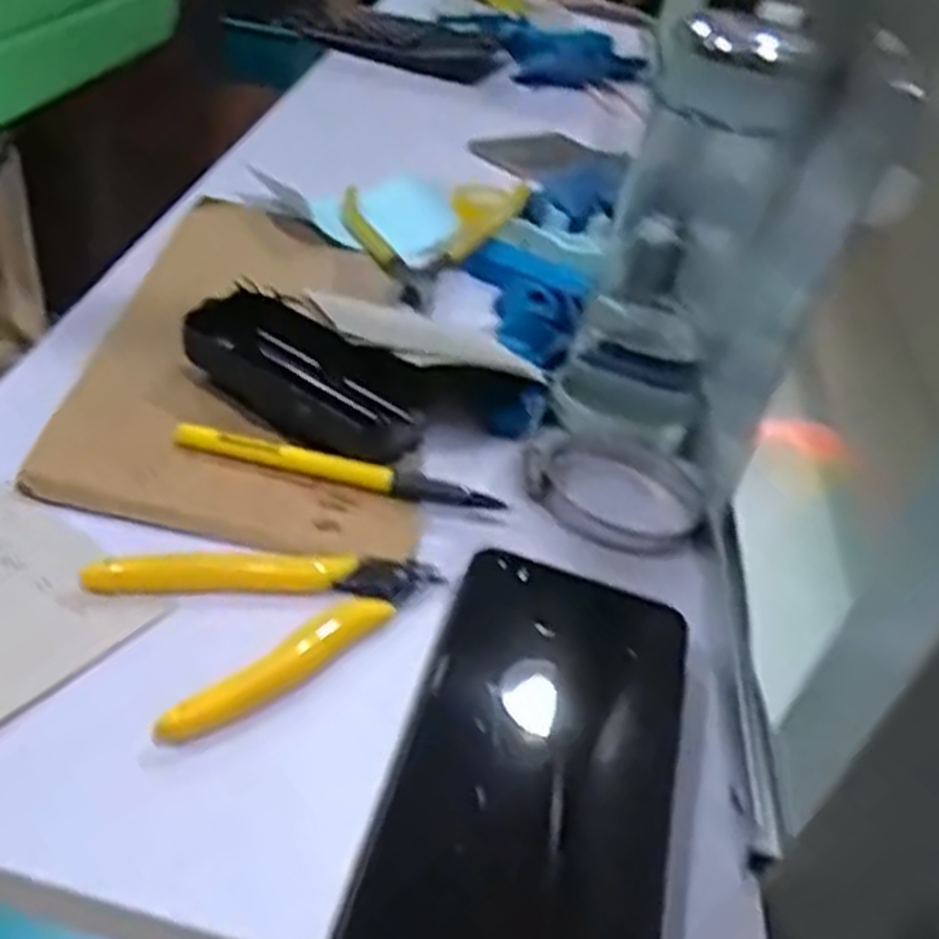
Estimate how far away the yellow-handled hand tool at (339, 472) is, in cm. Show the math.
Edge pixels: (172, 434), (506, 507)
True size across the line of sight ≈ 13.2 cm
Apparent size = √((506 − 172)² + (507 − 434)²) = 342 px
Focal length ≈ 1020 px
Distance from the camera = focal length × true size / apparent size = 1020 × 13.2 / 342 = 39.4 cm
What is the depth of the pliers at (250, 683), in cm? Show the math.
Edge pixels: (158, 718), (442, 582)
True size across the line of sight ≈ 10.5 cm
Apparent size = √((442 − 158)² + (718 − 582)²) = 315 px
Distance from the camera = focal length × true size / apparent size = 1020 × 10.5 / 315 = 34.0 cm
